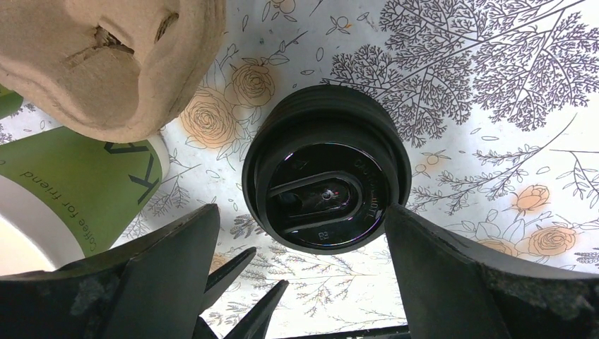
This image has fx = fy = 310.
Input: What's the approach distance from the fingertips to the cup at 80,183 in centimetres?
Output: 1.5 centimeters.
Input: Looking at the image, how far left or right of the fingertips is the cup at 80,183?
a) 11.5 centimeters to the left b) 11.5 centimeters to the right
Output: a) 11.5 centimeters to the left
